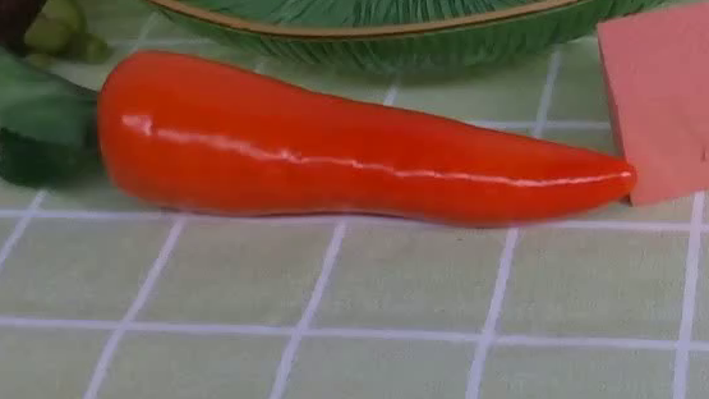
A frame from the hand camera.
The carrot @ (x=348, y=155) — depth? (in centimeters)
30.9 centimeters
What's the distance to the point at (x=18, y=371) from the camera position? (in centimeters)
31.5 centimeters
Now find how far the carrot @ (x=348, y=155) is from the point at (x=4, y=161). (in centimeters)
12.2 centimeters
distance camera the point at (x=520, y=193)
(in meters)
0.295 meters
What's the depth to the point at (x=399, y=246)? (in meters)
0.312 meters
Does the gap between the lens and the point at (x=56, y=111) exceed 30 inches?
no
